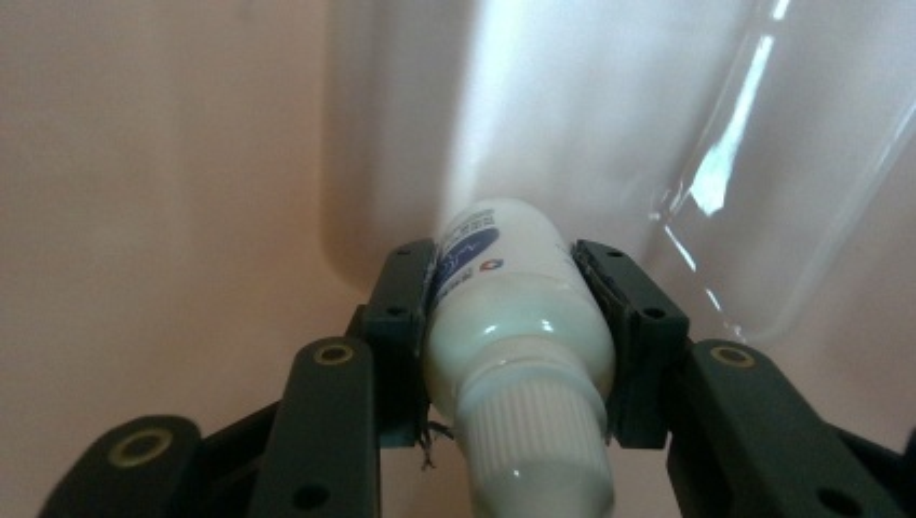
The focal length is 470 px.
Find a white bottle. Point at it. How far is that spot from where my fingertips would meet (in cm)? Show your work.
Where the fingertips would meet: pixel (494, 286), depth ≈ 11.2 cm
White bottle: pixel (519, 348), depth ≈ 7.0 cm
Ahead = object depth - fingertip depth = 7.0 - 11.2 = -4.2 cm
Right of the fingertips ≈ 0.0 cm
Down from the fingertips ≈ 0.7 cm
Total distance = sqrt(ahead^2 + right^2 + down^2) = sqrt((-4.2)^2 + 0.0^2 + 0.7^2) = 4.3 cm
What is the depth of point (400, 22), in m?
0.113
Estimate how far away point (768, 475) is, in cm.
4.9
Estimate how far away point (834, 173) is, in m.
0.118
